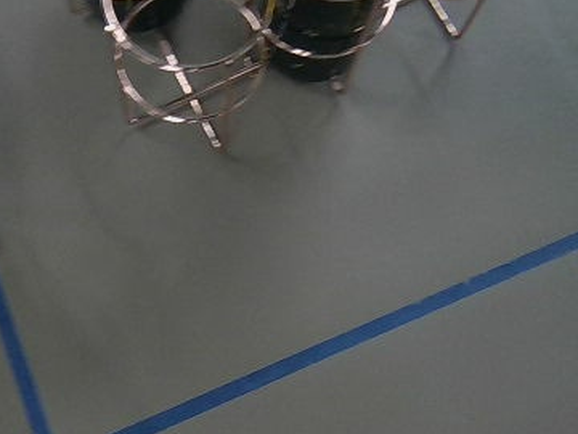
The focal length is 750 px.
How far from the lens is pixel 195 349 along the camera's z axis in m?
0.416

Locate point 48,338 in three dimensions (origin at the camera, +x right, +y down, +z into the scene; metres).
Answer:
(-0.135, 0.068, 0.409)

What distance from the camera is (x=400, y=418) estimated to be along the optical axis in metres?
0.415

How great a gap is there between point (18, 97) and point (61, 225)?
0.087 meters

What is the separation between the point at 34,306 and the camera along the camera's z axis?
0.413 metres

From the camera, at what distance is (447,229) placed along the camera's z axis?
450mm

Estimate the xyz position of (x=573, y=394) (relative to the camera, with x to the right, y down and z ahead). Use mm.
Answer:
(160, 101, 433)

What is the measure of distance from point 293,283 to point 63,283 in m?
0.132

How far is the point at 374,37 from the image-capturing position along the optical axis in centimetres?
47.5

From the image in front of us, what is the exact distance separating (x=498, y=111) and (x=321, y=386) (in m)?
0.201

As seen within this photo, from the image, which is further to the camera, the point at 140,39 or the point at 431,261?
the point at 140,39

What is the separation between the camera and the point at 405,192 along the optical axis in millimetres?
453

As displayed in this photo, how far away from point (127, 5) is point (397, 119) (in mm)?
177

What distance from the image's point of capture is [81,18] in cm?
46.8

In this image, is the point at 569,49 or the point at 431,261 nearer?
the point at 431,261

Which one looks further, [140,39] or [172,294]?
[140,39]

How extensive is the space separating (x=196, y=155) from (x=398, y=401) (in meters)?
0.185

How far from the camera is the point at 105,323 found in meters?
0.416

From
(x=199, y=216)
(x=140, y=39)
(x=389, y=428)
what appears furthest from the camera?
(x=140, y=39)

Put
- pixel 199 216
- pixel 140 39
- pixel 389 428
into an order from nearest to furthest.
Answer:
1. pixel 389 428
2. pixel 199 216
3. pixel 140 39

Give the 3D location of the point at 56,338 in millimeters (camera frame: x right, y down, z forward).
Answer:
(-131, 68, 410)

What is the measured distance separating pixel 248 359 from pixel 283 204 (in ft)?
0.306

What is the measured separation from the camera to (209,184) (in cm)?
44.7
